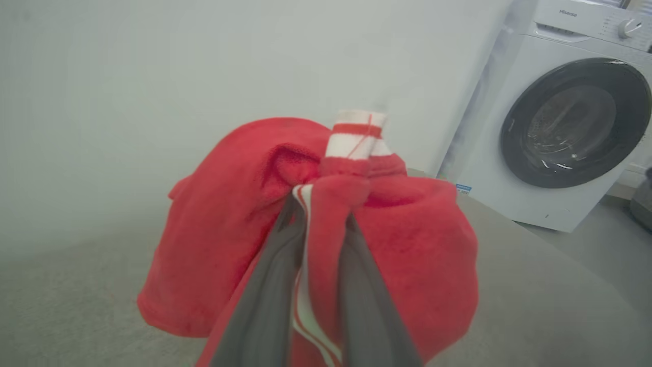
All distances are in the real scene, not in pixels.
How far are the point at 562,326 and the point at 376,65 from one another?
2.038 ft

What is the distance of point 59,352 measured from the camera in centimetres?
18.9

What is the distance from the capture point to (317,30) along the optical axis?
52.3cm

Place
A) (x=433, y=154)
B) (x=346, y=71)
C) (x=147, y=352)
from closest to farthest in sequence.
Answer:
1. (x=147, y=352)
2. (x=346, y=71)
3. (x=433, y=154)

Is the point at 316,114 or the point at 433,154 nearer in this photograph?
the point at 316,114

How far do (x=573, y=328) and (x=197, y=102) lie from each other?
680mm

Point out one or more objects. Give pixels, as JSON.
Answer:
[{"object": "white washing machine", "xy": [570, 122]}]

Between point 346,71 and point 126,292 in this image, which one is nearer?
point 126,292

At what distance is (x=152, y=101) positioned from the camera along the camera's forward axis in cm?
41.9

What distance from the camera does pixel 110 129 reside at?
0.403 meters

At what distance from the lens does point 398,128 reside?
32.09 inches

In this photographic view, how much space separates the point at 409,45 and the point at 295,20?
13.92 inches

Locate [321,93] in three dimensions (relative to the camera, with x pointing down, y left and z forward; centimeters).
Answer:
(-19.8, 0.4, 59.8)

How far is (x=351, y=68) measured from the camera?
612mm

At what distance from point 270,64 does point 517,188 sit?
3.329ft

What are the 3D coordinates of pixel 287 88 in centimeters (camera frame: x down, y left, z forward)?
(-18.9, 7.9, 54.5)

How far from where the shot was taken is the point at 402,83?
0.732 meters

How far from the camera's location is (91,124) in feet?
1.269
